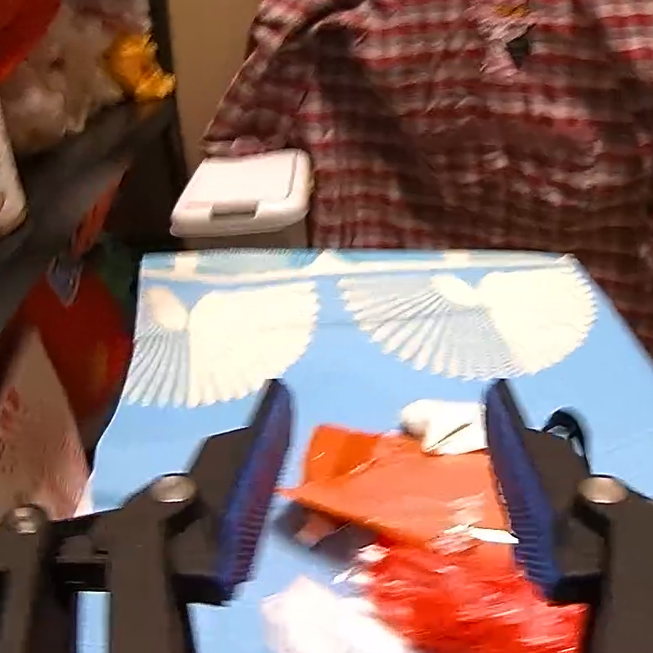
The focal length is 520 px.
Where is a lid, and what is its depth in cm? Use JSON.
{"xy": [256, 194], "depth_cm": 70.5}
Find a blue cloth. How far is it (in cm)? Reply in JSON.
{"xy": [340, 314], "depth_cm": 49.7}
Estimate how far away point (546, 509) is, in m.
0.074
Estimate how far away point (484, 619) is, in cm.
17.3
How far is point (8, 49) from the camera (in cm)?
36.8
